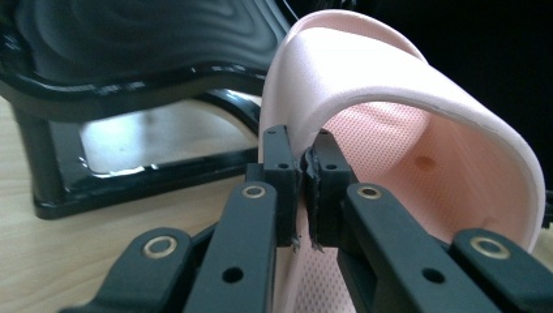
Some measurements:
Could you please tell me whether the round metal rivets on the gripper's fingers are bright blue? No, the rivets on the gripper's fingers are a brassy, golden-grey colour rather than bright blue.
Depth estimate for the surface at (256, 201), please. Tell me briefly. Around 7.1 centimeters.
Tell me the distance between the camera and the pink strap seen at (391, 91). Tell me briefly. About 9.2 centimeters from the camera.
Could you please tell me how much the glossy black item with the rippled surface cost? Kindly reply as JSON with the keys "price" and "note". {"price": null, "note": "The price can't be told from the photo."}
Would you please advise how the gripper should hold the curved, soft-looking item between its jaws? Grip its edge gently but securely.
